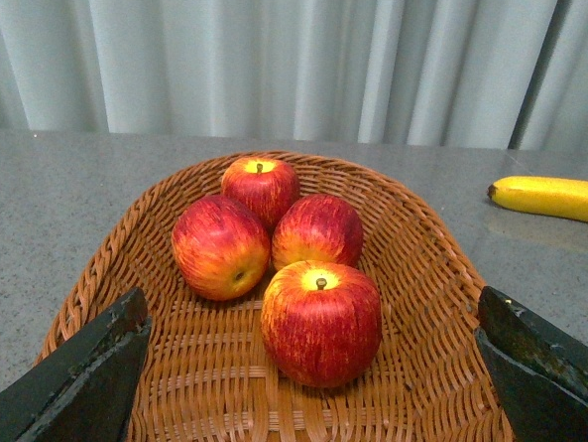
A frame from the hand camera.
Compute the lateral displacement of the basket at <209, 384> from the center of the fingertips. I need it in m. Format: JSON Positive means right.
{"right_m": -0.046}
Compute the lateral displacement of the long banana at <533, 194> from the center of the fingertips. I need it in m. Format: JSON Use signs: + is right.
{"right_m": 0.277}
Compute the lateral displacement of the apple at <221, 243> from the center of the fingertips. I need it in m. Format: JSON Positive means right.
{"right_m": -0.042}
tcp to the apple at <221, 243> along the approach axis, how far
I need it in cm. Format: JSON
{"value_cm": 13.7}
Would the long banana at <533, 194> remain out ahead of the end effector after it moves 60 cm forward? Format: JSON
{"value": false}
